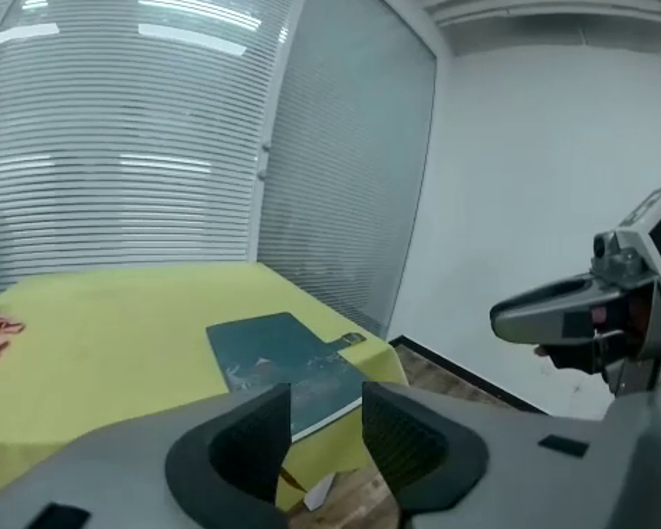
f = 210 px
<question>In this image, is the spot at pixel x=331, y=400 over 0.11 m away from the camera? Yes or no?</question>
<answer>Yes</answer>
